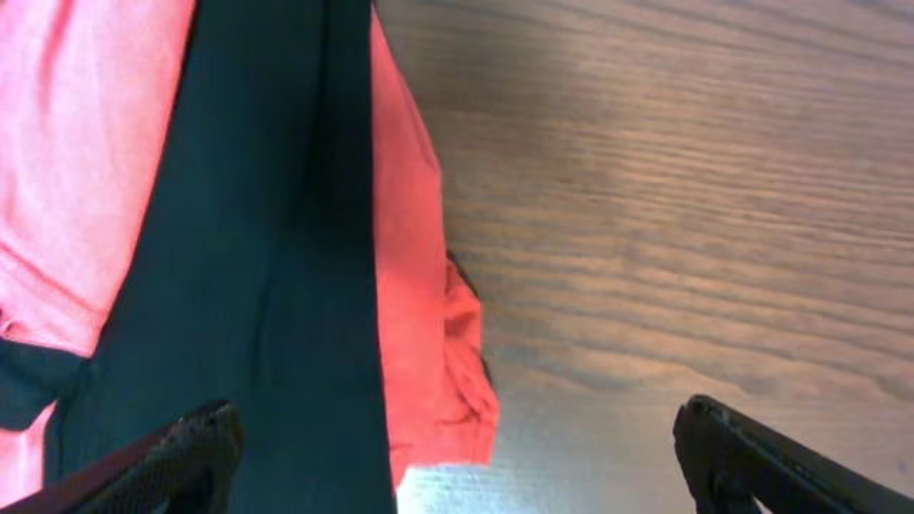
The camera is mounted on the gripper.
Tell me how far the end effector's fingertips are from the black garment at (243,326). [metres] Roughly 0.14 m.
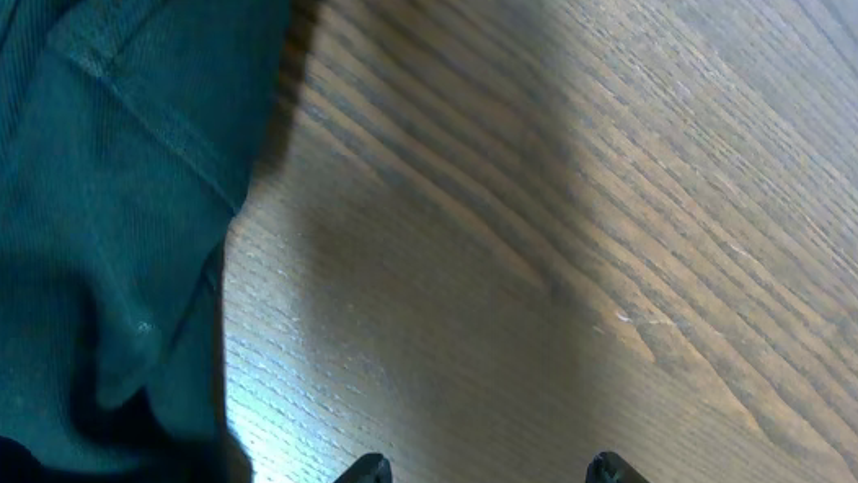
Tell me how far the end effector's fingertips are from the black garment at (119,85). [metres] Roughly 0.12 m.
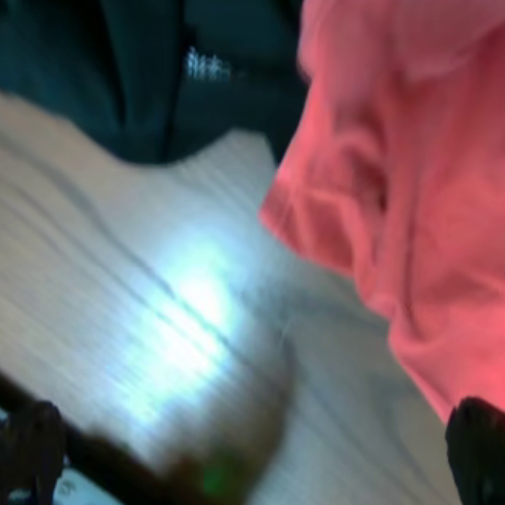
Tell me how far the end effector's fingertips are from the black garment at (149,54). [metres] Roughly 0.22 m.
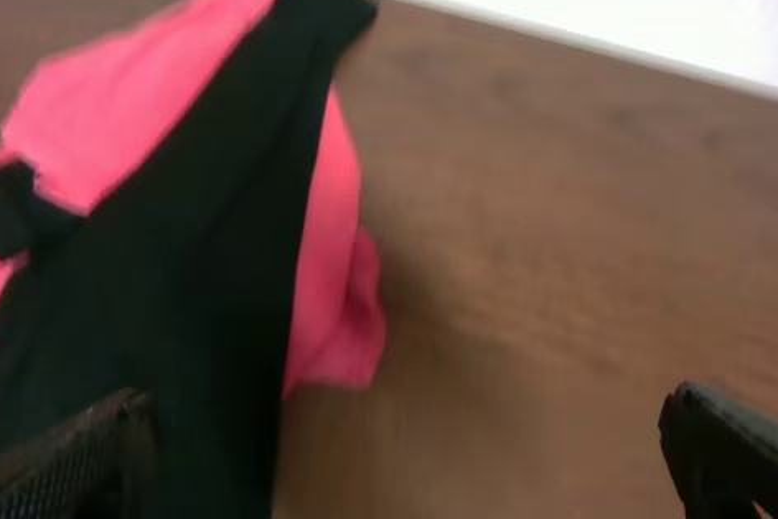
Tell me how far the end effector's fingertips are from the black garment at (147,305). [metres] Roughly 0.23 m.
